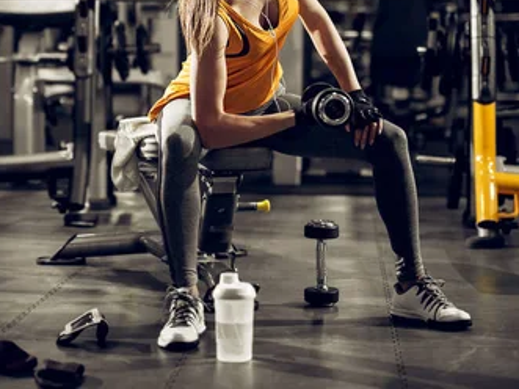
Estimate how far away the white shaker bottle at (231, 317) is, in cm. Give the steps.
Edges: (234, 272), (234, 362)
True size ≈ 18.2 cm
Size in the image = 362 - 272 = 90 px
Focal length ≈ 980 px
Depth = focal length · true size / size in the image = 980 · 18.2 / 90 = 198.2 cm
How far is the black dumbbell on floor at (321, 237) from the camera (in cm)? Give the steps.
Edges: (321, 219), (321, 307)
True size ≈ 22.4 cm
Size in the image = 307 - 219 = 88 px
Depth = focal length · true size / size in the image = 980 · 22.4 / 88 = 249.5 cm
